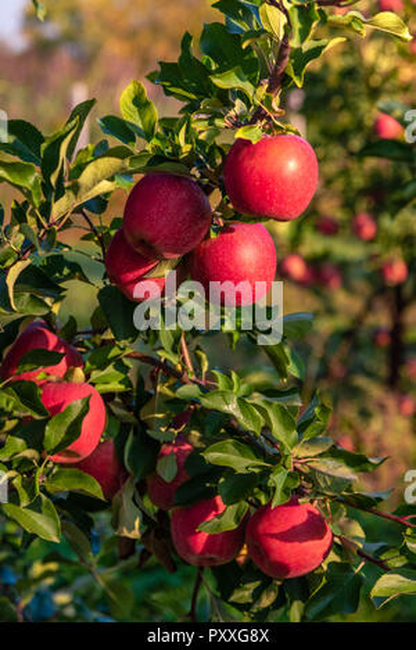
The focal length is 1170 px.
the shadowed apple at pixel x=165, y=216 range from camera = 38.2 in
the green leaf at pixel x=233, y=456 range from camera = 39.6 in
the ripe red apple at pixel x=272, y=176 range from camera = 38.1 in
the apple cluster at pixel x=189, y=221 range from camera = 38.7 in
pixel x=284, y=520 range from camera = 41.5 in
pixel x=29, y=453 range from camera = 40.1 in
